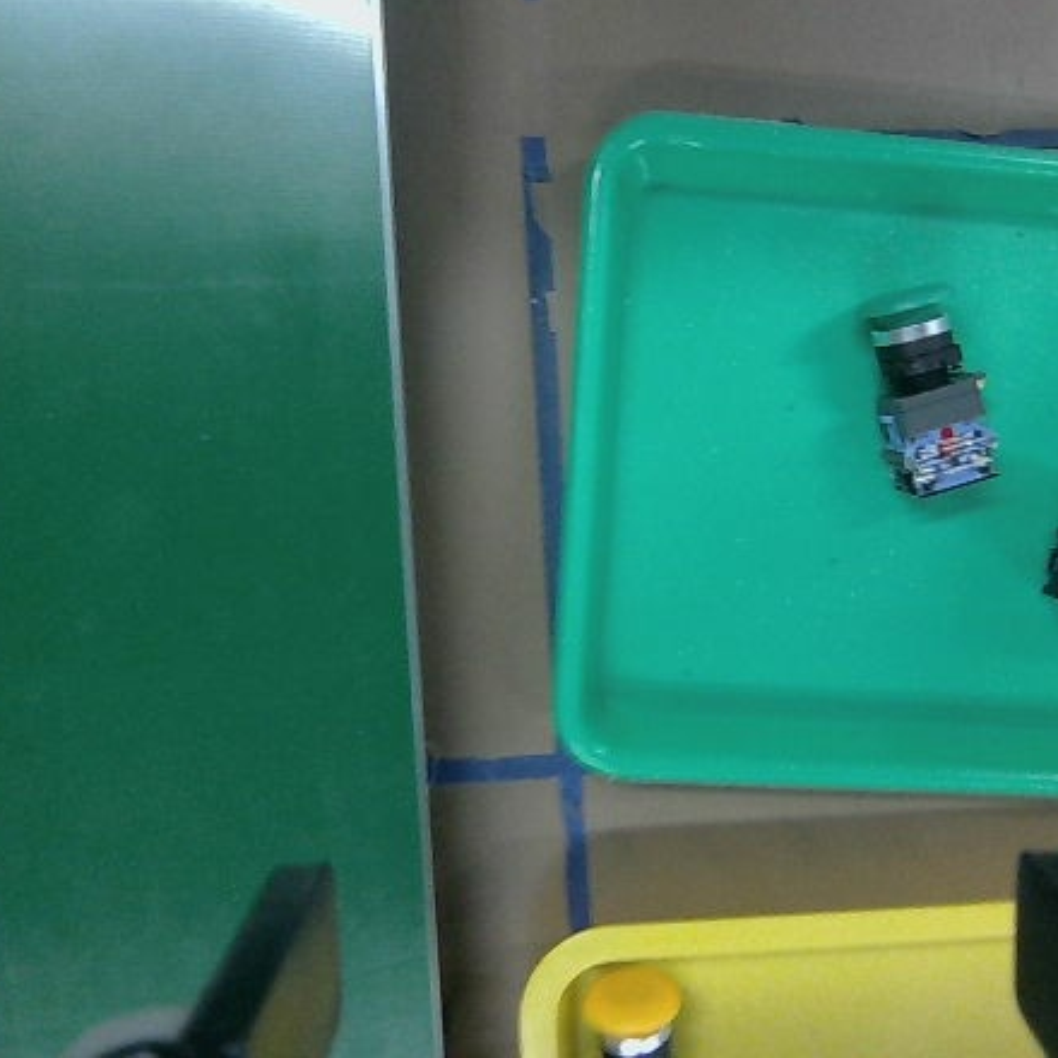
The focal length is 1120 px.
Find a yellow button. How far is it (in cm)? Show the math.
Position in the image: (633, 1003)
Opposite edges: (583, 1001), (681, 1001)
Span in the image = 681 - 583 = 98 px
Actual span ≈ 3.9 cm
Distance from the camera = focal length * actual span / span in the image = 1120 * 3.9 / 98 = 44.6 cm
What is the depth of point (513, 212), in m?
0.437
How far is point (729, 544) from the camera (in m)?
0.452
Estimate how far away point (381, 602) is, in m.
0.372
